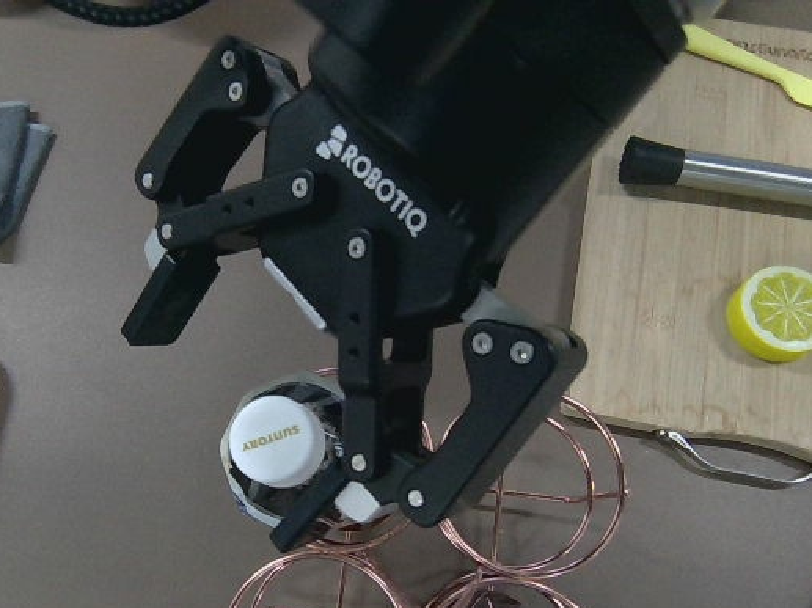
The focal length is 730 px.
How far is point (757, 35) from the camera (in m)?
0.559
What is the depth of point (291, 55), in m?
0.577
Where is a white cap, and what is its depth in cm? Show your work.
Pixel: (275, 432)
Edges: (277, 396), (277, 487)
Size in the image = 487 - 396 = 91 px
Real size ≈ 3.0 cm
Distance from the camera = focal length × real size / size in the image = 730 × 3.0 / 91 = 24.1 cm
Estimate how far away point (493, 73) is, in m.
0.167
